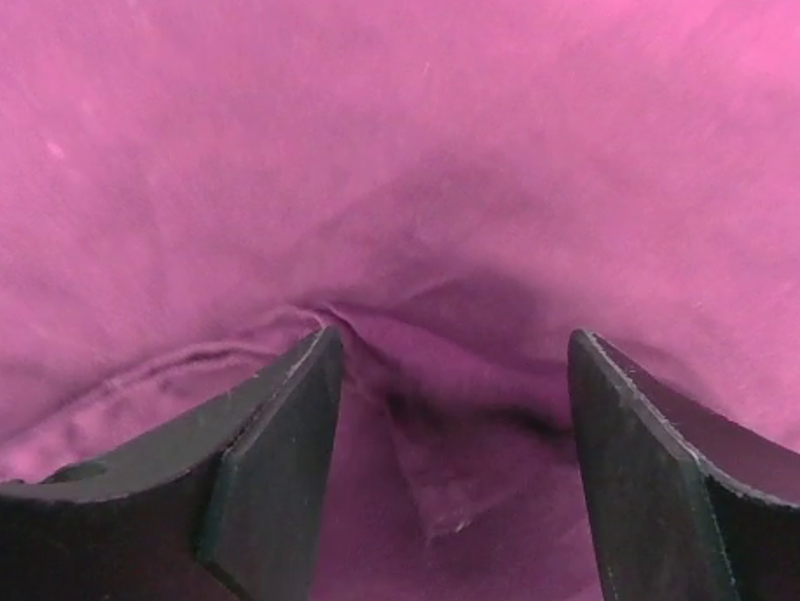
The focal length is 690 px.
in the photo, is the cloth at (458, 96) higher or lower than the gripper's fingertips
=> The cloth at (458, 96) is higher in the photo.
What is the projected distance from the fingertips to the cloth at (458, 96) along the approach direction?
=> 4.7 centimetres or so.
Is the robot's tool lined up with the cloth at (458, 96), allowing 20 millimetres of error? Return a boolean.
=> false
